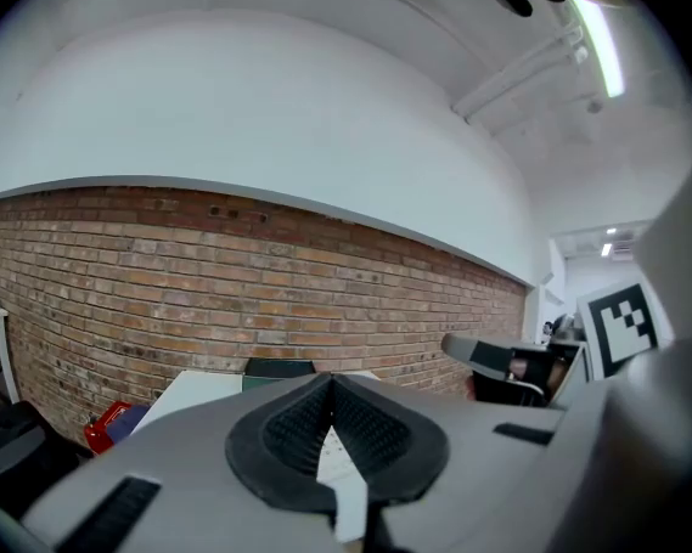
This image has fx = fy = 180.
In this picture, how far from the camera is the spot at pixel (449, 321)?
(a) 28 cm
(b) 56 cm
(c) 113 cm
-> c
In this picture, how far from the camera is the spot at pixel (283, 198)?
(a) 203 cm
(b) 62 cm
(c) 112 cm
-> b
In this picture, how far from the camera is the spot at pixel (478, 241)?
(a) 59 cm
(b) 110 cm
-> b
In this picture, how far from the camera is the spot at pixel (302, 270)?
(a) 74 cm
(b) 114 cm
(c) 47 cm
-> a
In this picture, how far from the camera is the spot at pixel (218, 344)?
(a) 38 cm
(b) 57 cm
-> b
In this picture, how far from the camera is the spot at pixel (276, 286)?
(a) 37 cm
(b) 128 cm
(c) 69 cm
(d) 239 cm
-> c
